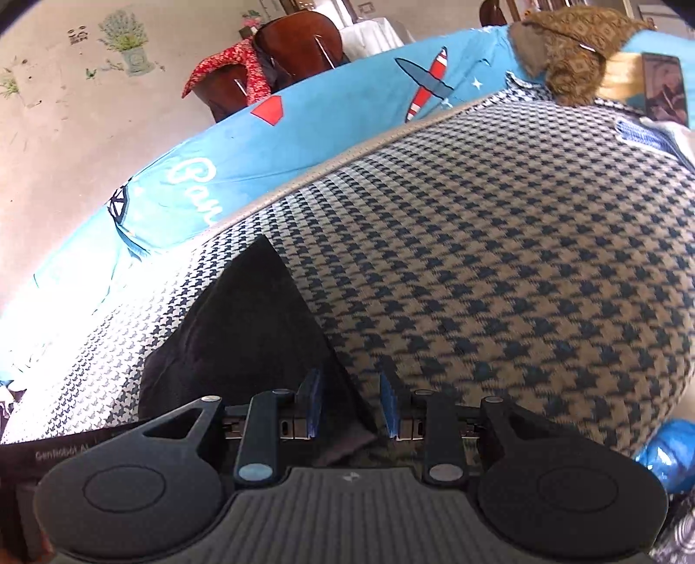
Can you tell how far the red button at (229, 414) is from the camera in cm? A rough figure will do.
Not in the image.

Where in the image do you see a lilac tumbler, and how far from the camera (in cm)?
Lilac tumbler not found.

Give the pixel coordinates of a houndstooth cover.
(499, 260)

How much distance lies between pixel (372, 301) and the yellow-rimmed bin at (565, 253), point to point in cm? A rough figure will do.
Not in this picture.

What distance separates pixel (134, 401) from the camera in cm? A rough figure will do.
29

Estimate how far pixel (500, 263) lies from pixel (231, 286) in the physical scene. Answer in cm. A rough figure will do.
22

